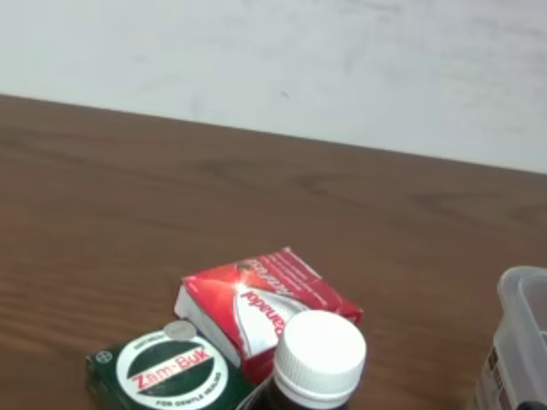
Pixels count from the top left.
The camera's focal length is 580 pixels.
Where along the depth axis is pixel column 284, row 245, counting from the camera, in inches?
17.6 in
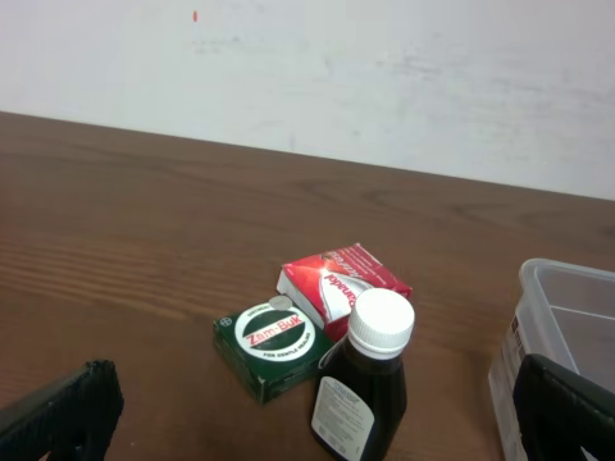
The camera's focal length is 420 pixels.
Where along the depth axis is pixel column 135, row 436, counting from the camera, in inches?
9.6 in
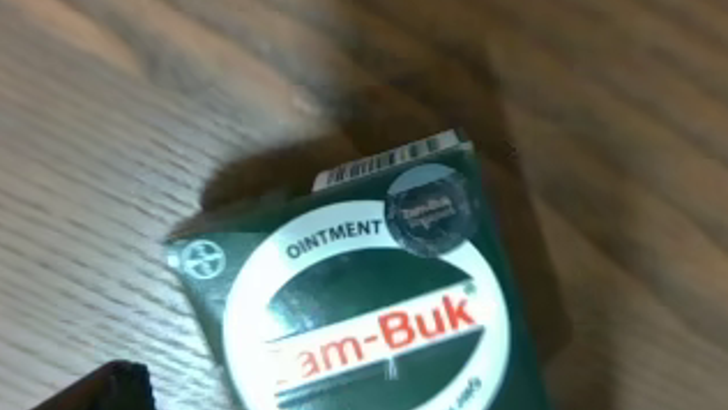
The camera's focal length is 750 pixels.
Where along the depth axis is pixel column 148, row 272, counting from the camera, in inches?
7.1 in
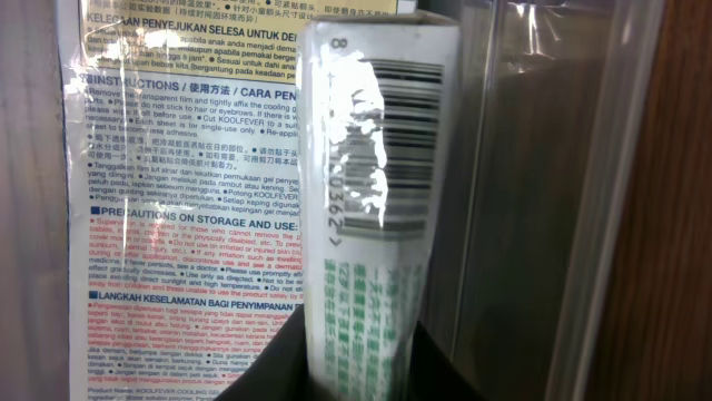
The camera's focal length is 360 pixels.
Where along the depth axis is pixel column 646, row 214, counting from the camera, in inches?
6.3 in
